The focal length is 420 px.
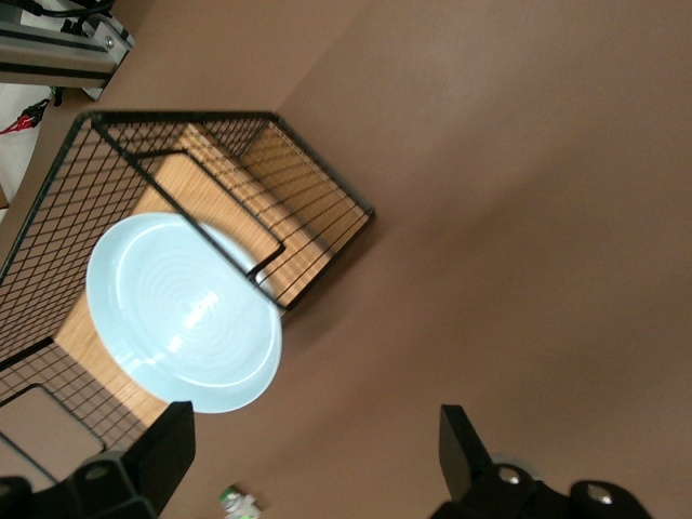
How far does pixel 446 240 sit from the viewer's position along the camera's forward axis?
18.02 inches

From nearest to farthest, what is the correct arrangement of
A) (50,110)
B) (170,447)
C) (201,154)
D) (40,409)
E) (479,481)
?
(479,481)
(170,447)
(201,154)
(50,110)
(40,409)

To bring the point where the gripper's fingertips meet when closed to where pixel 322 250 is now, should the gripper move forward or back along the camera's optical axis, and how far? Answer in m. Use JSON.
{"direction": "forward", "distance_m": 0.161}

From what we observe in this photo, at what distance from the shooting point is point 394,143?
0.437 m

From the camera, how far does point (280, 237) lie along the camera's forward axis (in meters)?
0.294

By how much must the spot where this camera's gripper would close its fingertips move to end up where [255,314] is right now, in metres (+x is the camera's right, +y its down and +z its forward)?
(-0.067, -0.015, 0.188)

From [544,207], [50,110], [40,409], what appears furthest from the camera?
[40,409]

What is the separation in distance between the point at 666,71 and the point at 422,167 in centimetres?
22.1

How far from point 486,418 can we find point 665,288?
9.74 inches

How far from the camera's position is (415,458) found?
57.1 centimetres

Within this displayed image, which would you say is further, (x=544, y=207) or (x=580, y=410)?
(x=580, y=410)

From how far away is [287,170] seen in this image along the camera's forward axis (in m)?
0.410

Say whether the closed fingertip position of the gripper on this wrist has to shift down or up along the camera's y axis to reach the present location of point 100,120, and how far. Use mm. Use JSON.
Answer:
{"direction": "up", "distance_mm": 149}

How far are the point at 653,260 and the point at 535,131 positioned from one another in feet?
0.567

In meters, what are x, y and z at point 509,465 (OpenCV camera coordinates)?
(0.042, 0.053, 0.107)

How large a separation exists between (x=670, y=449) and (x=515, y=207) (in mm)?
333

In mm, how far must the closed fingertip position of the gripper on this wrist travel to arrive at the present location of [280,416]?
485

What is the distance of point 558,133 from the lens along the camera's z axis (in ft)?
1.289

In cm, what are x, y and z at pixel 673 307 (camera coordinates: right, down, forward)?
(32.7, 4.7, 41.8)

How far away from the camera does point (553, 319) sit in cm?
45.4

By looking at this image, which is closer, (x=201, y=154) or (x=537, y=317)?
(x=201, y=154)

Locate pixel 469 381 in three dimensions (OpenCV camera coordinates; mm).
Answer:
(147, 146, 508)

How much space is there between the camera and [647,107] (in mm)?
368

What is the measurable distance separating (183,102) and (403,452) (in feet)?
1.737

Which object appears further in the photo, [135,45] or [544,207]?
[135,45]

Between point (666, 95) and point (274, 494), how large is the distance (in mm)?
726

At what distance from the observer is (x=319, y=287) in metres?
0.520
